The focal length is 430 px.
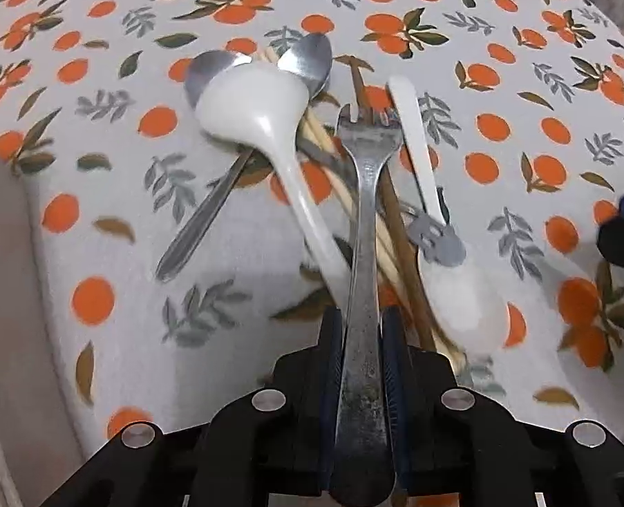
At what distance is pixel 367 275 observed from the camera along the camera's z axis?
0.139 meters

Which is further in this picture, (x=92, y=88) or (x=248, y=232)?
(x=92, y=88)

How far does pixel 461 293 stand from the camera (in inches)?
6.51

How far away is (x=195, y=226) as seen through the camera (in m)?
0.179

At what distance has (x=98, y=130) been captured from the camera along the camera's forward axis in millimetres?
198

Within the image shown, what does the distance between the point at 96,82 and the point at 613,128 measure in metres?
0.332

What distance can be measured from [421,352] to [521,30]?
280 mm

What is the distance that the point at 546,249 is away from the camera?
183 mm

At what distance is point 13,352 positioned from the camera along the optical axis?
14.0 centimetres

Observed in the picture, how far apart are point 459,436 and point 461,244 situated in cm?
11.7

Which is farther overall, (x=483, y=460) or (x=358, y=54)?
(x=358, y=54)

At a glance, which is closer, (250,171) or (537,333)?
(537,333)

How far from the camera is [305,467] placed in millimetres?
72

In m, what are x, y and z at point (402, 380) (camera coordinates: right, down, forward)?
(0.019, 0.028, 0.089)

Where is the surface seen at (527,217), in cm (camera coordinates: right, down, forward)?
(10.6, -1.6, 19.0)

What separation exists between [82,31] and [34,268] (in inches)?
6.86

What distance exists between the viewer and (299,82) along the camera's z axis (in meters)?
0.183

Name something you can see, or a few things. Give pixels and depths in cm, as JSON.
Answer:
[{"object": "white spoon", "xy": [454, 289], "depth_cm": 16.6}, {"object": "metal fork", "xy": [364, 226], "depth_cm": 15.5}]
